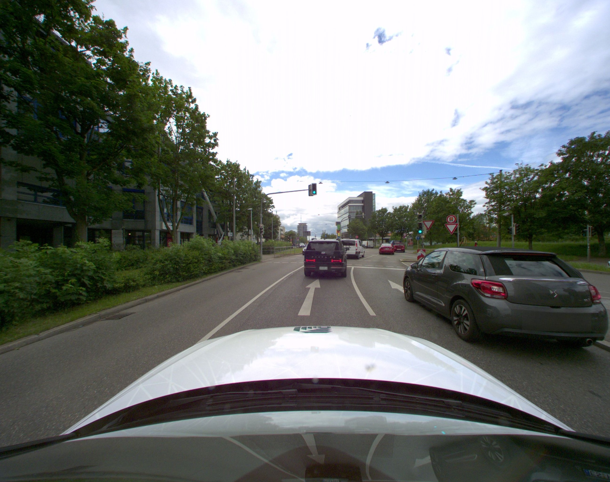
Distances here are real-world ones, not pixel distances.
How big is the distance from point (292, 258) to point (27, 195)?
57.0 ft

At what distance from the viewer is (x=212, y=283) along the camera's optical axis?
30.8 ft

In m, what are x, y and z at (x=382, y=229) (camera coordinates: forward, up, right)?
(55.05, 2.41, 17.75)

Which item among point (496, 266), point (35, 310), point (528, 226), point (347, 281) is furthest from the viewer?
point (528, 226)

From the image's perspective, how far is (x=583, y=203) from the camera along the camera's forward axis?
2286cm

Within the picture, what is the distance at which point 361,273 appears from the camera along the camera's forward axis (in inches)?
444

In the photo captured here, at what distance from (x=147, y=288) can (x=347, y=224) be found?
7012 cm

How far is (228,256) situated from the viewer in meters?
12.9

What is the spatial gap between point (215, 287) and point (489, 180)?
33440 mm

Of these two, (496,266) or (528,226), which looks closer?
(496,266)

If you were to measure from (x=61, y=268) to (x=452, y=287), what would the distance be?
340 inches

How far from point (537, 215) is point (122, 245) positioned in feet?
130

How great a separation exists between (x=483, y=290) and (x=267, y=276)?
8.53 metres

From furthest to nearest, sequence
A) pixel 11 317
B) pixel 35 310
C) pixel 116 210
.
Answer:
pixel 116 210
pixel 35 310
pixel 11 317

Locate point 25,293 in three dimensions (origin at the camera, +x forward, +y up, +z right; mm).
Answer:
(4337, -1009, -5397)

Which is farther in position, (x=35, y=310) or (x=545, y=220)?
(x=545, y=220)

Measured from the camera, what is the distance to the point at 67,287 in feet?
16.7

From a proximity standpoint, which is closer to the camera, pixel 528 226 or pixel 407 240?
pixel 528 226

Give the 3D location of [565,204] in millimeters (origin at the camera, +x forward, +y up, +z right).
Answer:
(25763, 3868, 28879)

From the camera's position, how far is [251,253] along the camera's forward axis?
17.1 meters

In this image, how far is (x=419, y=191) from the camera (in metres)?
55.2

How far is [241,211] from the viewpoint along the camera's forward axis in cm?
3462

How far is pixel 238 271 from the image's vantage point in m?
13.2
